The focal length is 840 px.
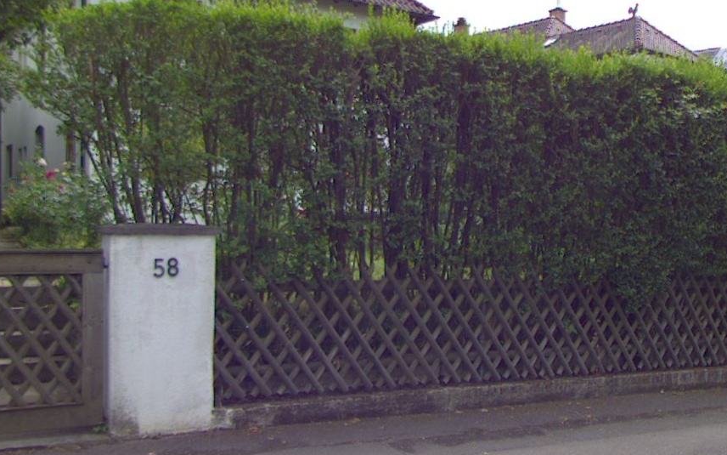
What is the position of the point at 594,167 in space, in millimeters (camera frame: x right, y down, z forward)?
(1997, -499, 7113)

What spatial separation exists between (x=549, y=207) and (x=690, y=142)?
1820 mm

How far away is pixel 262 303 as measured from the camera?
20.2 ft

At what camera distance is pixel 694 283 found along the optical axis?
330 inches

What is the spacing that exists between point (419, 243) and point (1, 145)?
24.9 meters

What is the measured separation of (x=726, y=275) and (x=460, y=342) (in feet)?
11.9

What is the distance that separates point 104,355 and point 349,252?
190 centimetres

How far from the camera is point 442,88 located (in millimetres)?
6461

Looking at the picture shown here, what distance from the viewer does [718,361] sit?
8820mm

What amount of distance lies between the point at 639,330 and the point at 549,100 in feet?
9.01

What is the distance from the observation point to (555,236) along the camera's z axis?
8.45 meters

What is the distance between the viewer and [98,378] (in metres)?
5.72

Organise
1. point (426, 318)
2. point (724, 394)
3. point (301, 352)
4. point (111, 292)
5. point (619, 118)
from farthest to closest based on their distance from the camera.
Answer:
1. point (724, 394)
2. point (619, 118)
3. point (426, 318)
4. point (301, 352)
5. point (111, 292)

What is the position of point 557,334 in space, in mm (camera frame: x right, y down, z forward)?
(1785, 945, 7552)

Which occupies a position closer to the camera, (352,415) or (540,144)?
(352,415)

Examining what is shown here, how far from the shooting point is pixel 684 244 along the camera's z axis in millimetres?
7973

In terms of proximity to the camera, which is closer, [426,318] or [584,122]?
[426,318]

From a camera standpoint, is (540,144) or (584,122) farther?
(540,144)

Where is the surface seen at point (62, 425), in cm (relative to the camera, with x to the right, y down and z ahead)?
(-234, 149, 661)

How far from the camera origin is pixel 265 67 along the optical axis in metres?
5.97

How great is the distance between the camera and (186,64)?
20.3 feet

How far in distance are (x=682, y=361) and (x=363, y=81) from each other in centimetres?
443

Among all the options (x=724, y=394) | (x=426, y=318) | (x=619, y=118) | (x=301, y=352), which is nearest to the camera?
(x=301, y=352)
